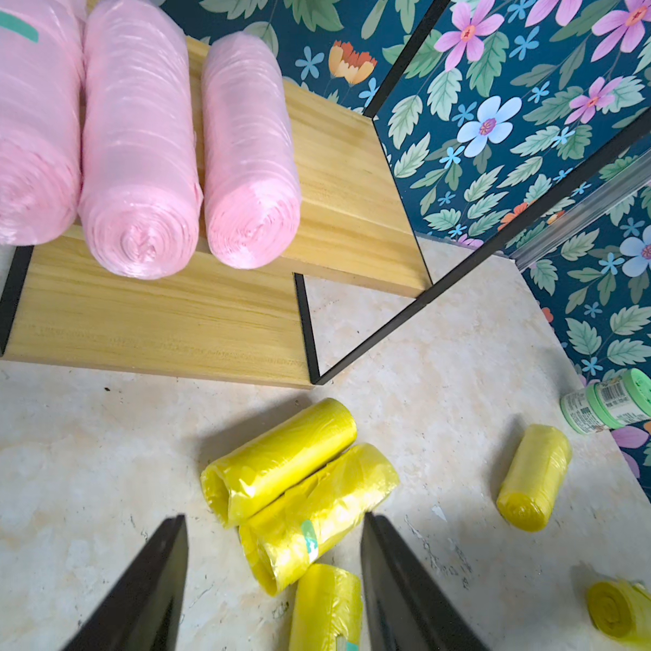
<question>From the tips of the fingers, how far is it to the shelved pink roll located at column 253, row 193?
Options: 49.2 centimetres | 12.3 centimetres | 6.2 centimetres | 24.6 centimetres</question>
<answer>12.3 centimetres</answer>
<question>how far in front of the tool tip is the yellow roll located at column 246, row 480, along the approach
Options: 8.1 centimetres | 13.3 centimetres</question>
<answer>13.3 centimetres</answer>
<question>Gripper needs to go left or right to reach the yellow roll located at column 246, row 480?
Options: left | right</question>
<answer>left</answer>
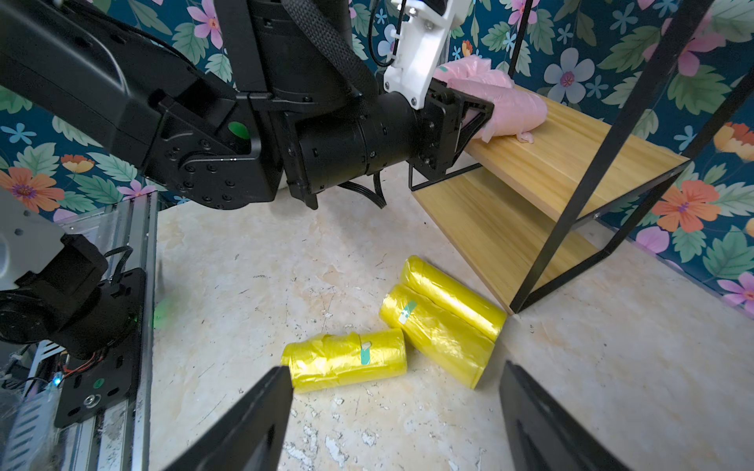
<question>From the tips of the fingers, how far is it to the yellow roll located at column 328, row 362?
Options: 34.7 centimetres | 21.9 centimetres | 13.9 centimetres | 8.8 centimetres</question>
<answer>21.9 centimetres</answer>
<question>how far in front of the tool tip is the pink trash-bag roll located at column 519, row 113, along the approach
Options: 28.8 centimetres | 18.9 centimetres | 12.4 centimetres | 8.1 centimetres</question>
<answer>28.8 centimetres</answer>
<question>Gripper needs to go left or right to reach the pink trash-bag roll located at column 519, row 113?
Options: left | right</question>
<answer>right</answer>
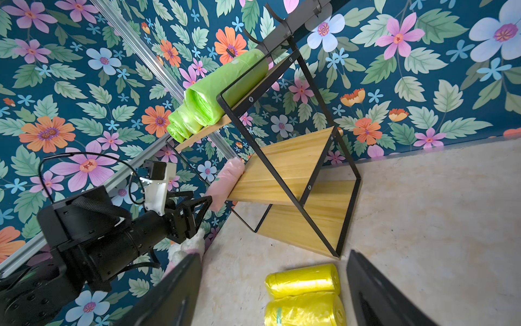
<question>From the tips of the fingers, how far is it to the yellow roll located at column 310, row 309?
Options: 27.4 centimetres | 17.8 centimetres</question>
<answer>27.4 centimetres</answer>
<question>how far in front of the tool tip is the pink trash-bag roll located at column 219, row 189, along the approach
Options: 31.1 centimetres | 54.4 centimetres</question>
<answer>31.1 centimetres</answer>
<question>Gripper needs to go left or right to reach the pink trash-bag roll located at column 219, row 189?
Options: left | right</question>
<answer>left</answer>
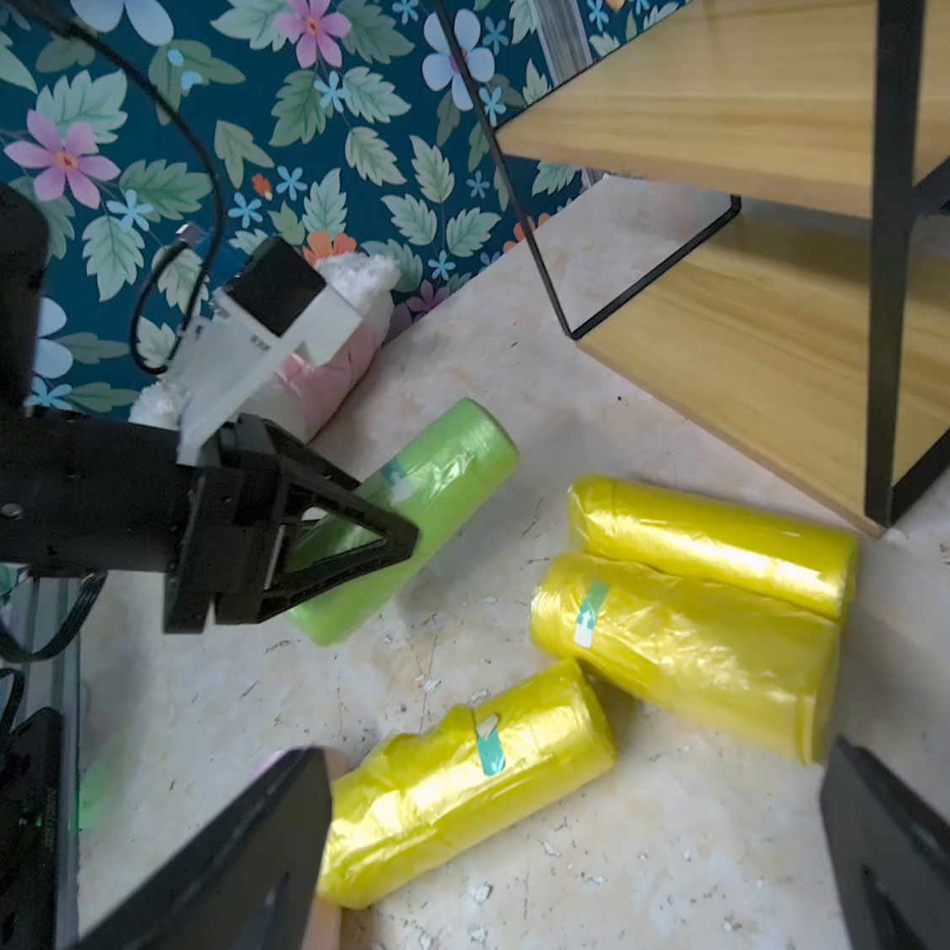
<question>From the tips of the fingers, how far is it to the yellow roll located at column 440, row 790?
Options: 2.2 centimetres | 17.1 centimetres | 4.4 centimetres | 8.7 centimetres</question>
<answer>17.1 centimetres</answer>
